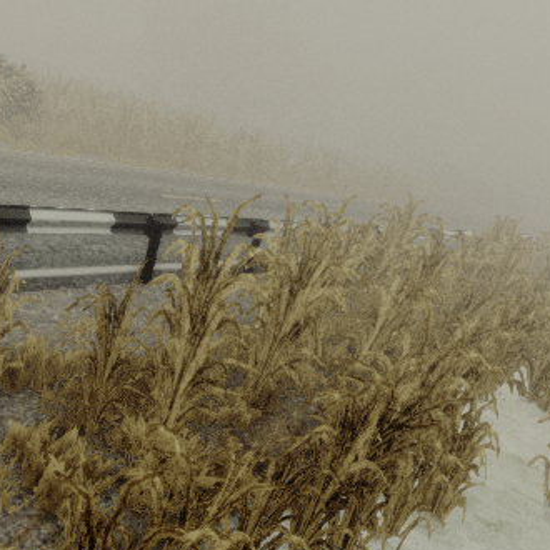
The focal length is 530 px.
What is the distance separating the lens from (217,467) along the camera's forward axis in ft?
13.6

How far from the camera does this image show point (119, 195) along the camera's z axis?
1113cm

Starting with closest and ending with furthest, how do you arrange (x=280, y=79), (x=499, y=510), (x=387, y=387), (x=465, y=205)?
(x=387, y=387) < (x=499, y=510) < (x=465, y=205) < (x=280, y=79)

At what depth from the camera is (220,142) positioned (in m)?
23.7

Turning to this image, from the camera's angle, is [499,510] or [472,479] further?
[472,479]

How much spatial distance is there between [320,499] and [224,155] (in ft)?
66.1

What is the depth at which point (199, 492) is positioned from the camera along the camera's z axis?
398 cm

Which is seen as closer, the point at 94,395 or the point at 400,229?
the point at 94,395

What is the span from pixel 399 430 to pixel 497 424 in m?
4.47

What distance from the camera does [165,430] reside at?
8.78 ft

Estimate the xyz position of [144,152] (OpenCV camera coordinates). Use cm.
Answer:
(-434, -429, 1925)

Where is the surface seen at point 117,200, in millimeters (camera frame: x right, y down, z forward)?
(-2879, -1440, 10702)

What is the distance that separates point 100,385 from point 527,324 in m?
5.69

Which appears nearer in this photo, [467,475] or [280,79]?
[467,475]

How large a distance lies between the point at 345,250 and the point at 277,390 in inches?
121

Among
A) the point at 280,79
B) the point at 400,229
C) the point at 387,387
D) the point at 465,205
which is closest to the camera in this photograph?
the point at 387,387

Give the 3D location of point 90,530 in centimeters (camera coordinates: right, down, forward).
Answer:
(-63, 91, 209)

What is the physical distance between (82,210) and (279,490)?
446 cm
